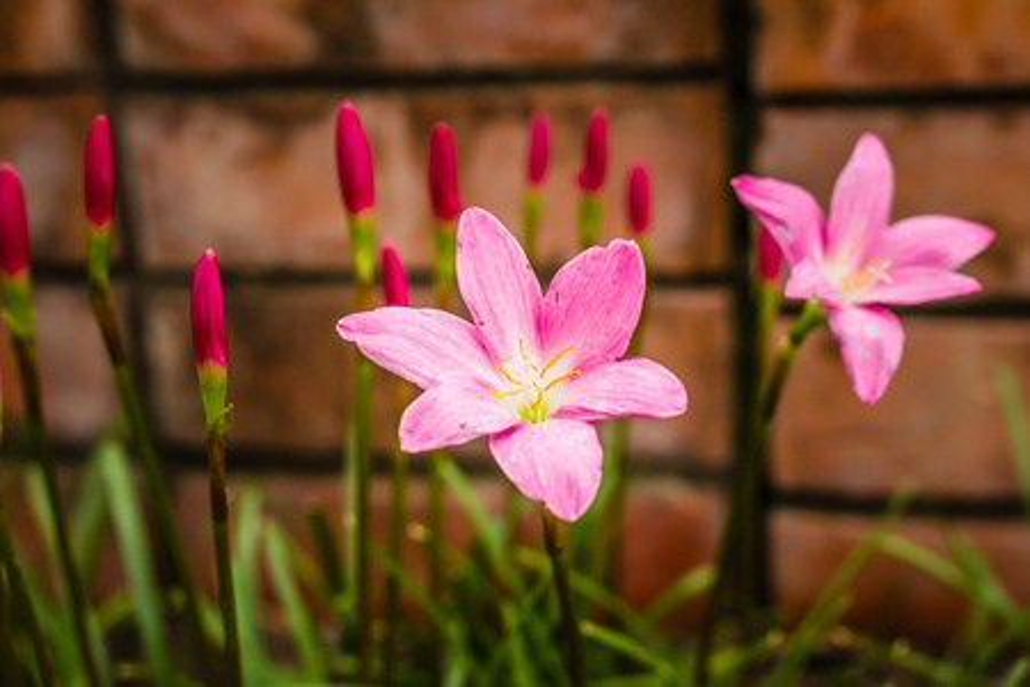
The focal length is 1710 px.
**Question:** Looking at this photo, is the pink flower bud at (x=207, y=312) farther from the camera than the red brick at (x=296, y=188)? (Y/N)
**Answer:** N

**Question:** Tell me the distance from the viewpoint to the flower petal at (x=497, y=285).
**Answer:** 339 mm

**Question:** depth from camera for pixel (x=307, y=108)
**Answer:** 630 mm

